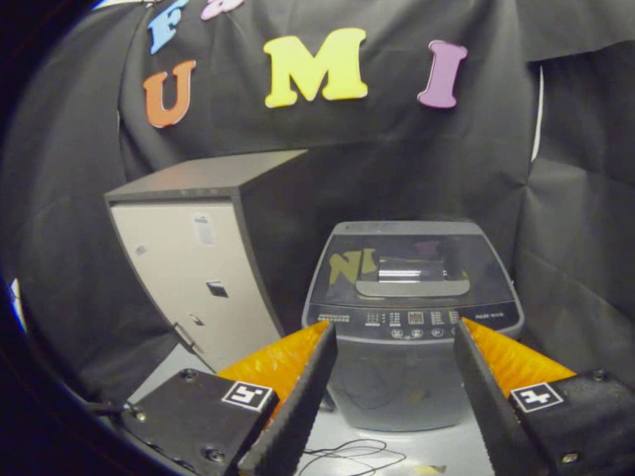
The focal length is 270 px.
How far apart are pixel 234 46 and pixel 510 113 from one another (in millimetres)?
1038

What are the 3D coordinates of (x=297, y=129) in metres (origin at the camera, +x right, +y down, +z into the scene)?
(-0.087, -0.401, 0.829)

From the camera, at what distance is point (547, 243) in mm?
651

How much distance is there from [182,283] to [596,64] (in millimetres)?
1162

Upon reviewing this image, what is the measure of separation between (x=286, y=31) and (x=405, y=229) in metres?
0.850

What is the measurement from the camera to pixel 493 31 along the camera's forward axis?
49.5 cm

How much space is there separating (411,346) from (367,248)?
282 millimetres

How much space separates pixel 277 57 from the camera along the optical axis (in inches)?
27.75

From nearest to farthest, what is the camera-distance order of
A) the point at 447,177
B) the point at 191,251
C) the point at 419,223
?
the point at 191,251 → the point at 419,223 → the point at 447,177

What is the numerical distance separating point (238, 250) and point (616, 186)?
86.6cm

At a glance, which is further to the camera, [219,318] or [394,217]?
[394,217]

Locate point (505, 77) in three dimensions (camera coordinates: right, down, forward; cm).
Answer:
(56.7, -61.3, 57.0)

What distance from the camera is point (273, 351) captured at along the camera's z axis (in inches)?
5.02

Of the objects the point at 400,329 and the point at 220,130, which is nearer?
the point at 400,329

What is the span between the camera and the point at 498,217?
79.2cm

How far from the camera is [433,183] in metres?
0.834

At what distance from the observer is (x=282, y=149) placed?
87.5 centimetres

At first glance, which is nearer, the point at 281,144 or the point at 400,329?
the point at 400,329

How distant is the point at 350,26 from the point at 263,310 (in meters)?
0.920

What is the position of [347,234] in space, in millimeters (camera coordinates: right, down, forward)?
(68, -10, 612)

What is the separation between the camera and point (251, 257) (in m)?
0.342

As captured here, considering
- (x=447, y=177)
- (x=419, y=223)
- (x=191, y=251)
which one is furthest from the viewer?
(x=447, y=177)

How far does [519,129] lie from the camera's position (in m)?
0.636
